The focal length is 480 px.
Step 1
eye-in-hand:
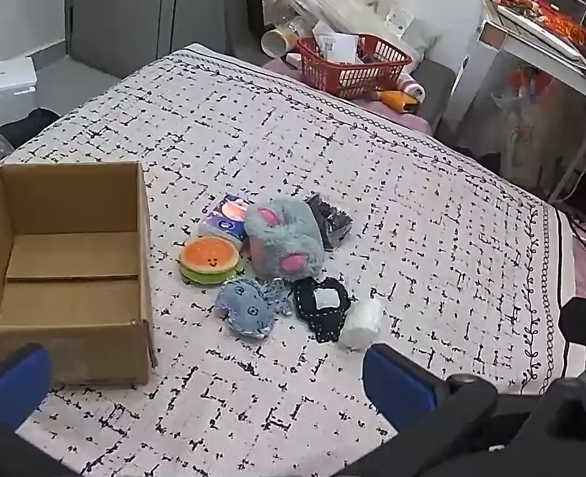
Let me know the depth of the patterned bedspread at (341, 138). 72.2 cm
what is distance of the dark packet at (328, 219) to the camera 54.6 cm
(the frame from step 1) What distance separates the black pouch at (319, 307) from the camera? 46.3 cm
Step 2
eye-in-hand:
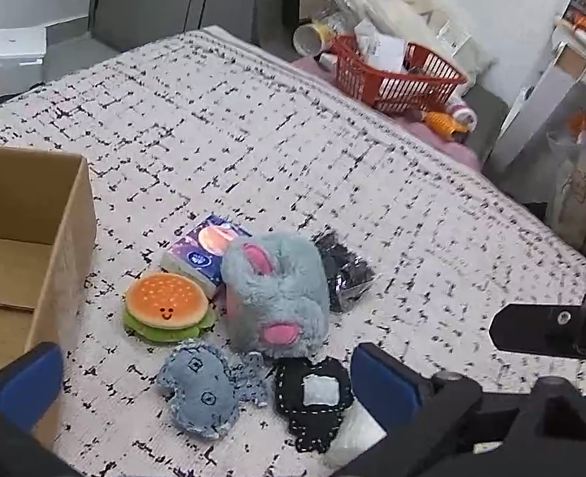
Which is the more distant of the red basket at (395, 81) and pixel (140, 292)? the red basket at (395, 81)
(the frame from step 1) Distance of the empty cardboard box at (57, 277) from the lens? 43.6 cm
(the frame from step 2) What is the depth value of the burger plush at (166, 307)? 31.9 cm
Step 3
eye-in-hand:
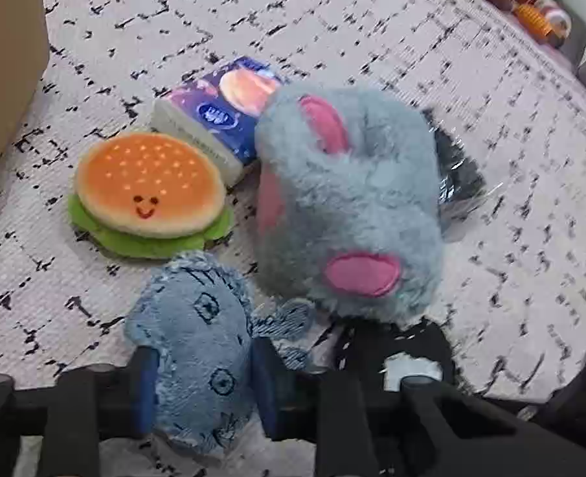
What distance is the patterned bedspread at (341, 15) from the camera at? 32.6 cm
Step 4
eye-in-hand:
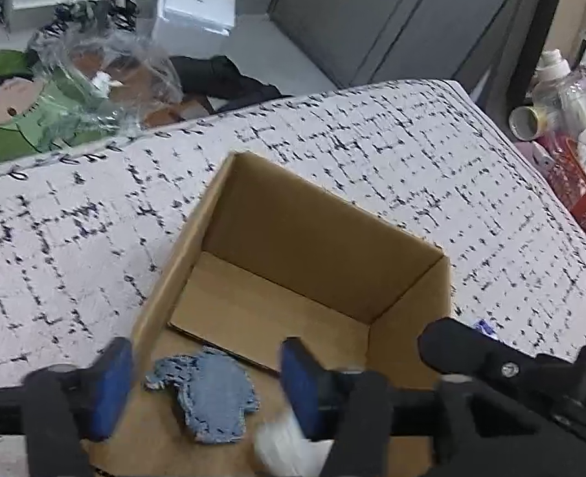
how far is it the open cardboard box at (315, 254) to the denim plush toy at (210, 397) 11.8 cm
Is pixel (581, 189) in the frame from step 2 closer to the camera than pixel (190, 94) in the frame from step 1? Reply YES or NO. NO
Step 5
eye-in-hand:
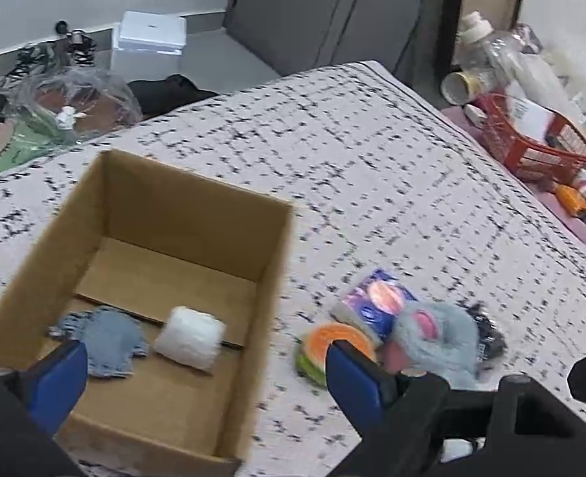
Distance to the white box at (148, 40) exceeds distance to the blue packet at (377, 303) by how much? 80.1 cm
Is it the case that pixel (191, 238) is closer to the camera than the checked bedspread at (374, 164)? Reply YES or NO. YES
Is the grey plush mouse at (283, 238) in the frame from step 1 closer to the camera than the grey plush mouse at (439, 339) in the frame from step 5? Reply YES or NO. NO
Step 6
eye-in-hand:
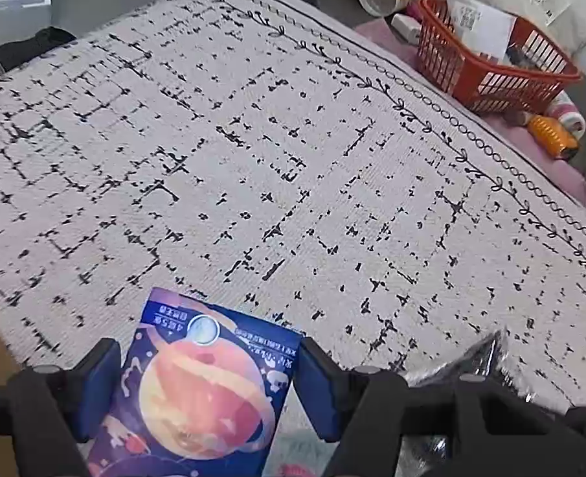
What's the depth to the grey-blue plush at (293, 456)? 19.4 cm
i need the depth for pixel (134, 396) 11.7 cm
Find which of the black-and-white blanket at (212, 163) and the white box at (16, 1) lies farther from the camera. the white box
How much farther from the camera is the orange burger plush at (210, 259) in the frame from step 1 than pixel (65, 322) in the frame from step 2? 20.3 cm
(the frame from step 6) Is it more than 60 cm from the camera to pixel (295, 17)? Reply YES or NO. NO
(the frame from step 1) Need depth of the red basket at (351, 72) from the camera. 81.8 cm
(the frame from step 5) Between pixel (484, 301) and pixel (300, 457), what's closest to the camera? pixel (300, 457)
